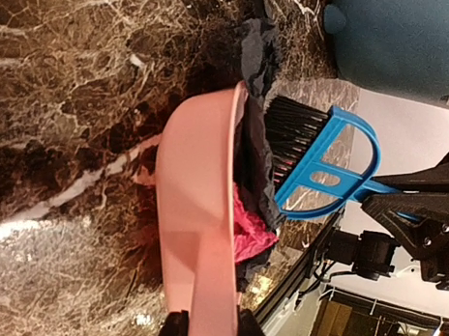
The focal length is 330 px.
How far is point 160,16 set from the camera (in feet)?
0.46

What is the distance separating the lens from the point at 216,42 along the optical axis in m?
0.18

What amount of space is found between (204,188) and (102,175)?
0.149 ft

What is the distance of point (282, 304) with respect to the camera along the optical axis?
0.47m

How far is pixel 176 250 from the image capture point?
0.14m

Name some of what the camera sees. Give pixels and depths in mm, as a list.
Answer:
- brush [327,165]: 200 mm
- handle [204,301]: 90 mm

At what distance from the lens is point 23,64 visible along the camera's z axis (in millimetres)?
91

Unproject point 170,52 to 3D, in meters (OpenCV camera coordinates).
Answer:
(-0.026, -0.056, 0.150)

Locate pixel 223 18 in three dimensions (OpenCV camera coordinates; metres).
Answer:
(0.000, -0.088, 0.182)

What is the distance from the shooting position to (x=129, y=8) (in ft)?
0.40

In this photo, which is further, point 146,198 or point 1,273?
point 146,198

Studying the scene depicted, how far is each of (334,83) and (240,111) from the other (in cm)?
35.0

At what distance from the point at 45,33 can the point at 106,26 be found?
28mm

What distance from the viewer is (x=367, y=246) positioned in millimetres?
568

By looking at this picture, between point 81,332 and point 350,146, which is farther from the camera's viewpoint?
point 350,146

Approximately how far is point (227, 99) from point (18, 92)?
0.08 metres

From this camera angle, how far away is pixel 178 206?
0.13m
